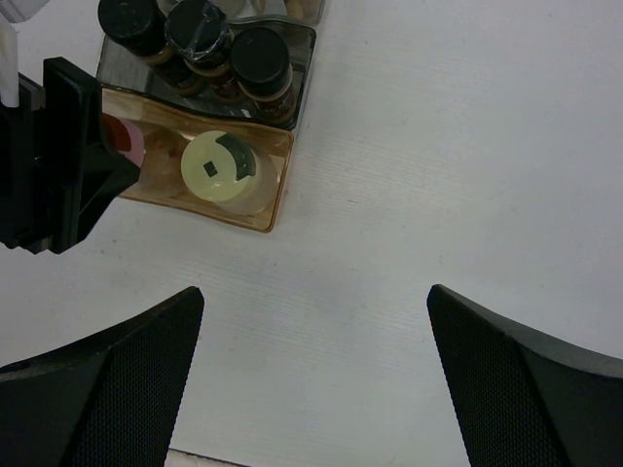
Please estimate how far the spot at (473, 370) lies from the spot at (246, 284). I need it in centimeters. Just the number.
27.8
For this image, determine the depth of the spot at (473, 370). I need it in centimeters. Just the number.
10.7
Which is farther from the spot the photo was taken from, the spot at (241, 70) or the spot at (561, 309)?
spot at (561, 309)
